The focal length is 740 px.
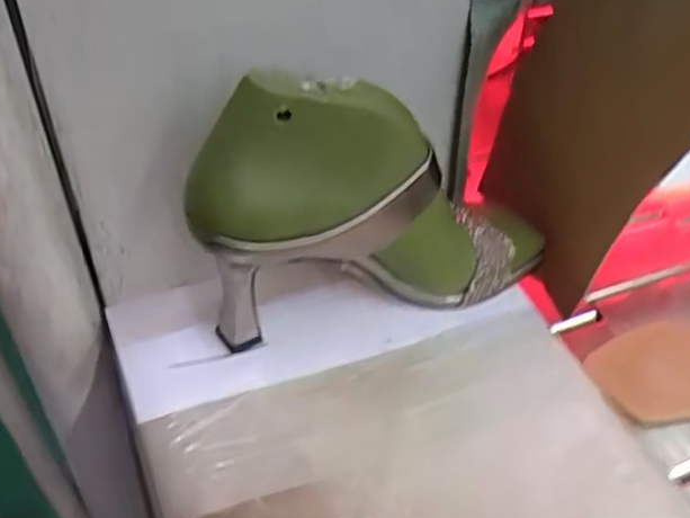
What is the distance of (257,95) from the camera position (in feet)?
1.078

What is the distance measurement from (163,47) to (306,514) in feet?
0.723

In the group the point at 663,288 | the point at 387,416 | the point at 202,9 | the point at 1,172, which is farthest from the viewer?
the point at 663,288

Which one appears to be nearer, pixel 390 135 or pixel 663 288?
pixel 390 135

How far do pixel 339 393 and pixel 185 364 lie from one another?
0.089 meters

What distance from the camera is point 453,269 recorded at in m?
0.445

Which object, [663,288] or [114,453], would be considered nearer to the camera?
[114,453]

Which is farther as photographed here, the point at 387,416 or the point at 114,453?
the point at 114,453

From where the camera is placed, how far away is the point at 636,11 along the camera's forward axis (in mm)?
399

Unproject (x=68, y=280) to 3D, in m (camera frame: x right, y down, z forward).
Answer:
(-0.149, 0.012, 0.406)

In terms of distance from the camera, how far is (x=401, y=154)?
0.383 m

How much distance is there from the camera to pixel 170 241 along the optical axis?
0.429 metres

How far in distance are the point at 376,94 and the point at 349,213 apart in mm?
60

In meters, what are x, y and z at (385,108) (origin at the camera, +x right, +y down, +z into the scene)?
(0.020, -0.075, 0.373)

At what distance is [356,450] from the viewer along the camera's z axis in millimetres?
379

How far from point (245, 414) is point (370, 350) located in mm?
82

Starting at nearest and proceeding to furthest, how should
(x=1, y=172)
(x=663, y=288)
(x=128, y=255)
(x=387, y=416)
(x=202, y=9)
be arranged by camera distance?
1. (x=202, y=9)
2. (x=1, y=172)
3. (x=387, y=416)
4. (x=128, y=255)
5. (x=663, y=288)

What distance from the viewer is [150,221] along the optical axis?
0.413m

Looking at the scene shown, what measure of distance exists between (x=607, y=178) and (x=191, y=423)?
266mm

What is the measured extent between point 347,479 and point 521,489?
3.46 inches

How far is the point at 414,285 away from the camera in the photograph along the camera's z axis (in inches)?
17.66

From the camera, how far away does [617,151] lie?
0.415 meters

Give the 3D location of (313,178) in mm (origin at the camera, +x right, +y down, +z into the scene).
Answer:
(-15, -39, 359)
